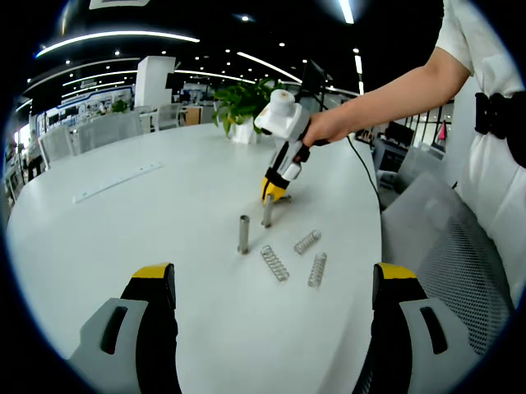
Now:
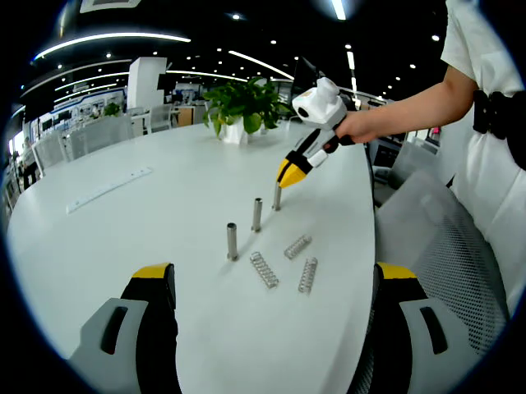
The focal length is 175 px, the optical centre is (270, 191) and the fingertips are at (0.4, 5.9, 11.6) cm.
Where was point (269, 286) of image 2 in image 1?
[279, 279]
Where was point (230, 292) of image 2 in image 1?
[239, 285]
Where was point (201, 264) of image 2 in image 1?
[210, 257]
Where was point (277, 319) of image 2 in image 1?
[286, 312]
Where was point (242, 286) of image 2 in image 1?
[250, 279]
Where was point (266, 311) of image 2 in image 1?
[276, 304]
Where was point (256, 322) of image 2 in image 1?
[264, 315]
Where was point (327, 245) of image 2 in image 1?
[336, 241]
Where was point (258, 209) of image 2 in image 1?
[269, 205]
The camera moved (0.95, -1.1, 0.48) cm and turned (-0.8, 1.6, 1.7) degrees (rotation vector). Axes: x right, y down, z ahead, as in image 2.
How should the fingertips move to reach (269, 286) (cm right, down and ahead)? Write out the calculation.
Match in image 1: (279, 279)
Lens distortion: too large to triangulate
Depth ≈ 19.0 cm
Right of the camera ≈ -0.1 cm
Down from the camera ≈ 11.5 cm
Offset = (right, down, depth) - fingertips = (-0.1, 11.5, 19.0) - (0.4, 5.9, 11.6) = (-0.5, 5.6, 7.4) cm
Is that point where the fingertips would close? no
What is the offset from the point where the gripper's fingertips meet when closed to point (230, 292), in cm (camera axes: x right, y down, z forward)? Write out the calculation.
Match in image 1: (239, 285)
Lens distortion: too large to triangulate
Depth ≈ 17.5 cm
Right of the camera ≈ -4.7 cm
Down from the camera ≈ 11.8 cm
Offset = (right, down, depth) - fingertips = (-4.7, 11.8, 17.5) - (0.4, 5.9, 11.6) = (-5.1, 5.9, 5.9) cm
Is that point where the fingertips would close? no
